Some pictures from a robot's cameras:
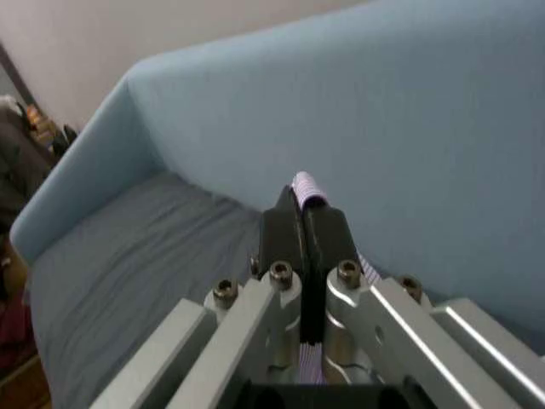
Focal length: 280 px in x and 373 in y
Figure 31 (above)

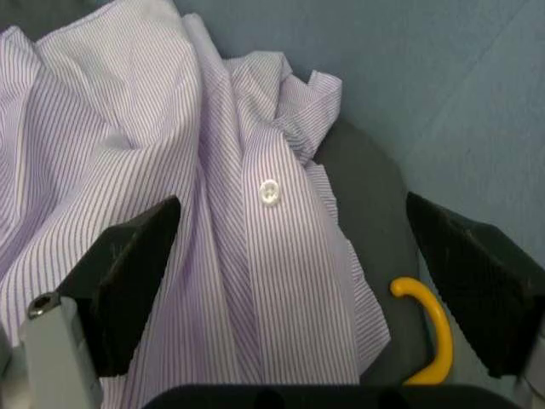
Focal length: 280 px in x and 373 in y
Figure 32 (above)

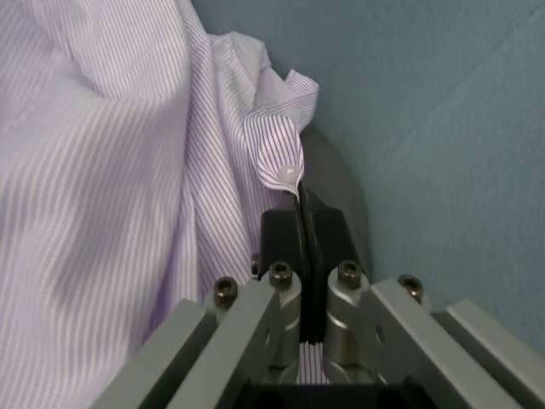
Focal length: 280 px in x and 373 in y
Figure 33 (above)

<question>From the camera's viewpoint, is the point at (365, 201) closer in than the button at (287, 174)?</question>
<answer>No.</answer>
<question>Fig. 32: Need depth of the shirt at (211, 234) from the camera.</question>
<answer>Its depth is about 15.4 cm.</answer>
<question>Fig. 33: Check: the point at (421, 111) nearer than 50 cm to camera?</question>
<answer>Yes.</answer>
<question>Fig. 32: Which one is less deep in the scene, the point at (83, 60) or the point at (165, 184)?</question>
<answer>The point at (165, 184) is nearer the lens.</answer>
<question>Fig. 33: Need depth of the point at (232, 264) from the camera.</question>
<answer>Maybe 14.7 cm.</answer>
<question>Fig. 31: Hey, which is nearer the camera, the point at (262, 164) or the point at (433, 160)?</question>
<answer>It looks like the point at (433, 160) is nearer.</answer>
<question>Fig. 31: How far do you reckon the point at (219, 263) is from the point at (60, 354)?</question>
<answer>That's roughly 37.3 cm.</answer>
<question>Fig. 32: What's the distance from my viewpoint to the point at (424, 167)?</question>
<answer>Looks like 29.4 cm.</answer>
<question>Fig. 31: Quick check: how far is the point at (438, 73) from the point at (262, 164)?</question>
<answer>approx 46.1 cm</answer>
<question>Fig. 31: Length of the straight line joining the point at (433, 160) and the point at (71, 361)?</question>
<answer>It comes to 75.7 cm.</answer>
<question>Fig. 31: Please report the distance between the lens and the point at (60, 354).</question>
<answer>Looks like 60.1 cm.</answer>
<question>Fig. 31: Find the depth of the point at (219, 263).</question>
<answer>About 68.5 cm.</answer>
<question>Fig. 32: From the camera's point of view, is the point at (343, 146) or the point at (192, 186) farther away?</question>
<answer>The point at (343, 146) is further away.</answer>
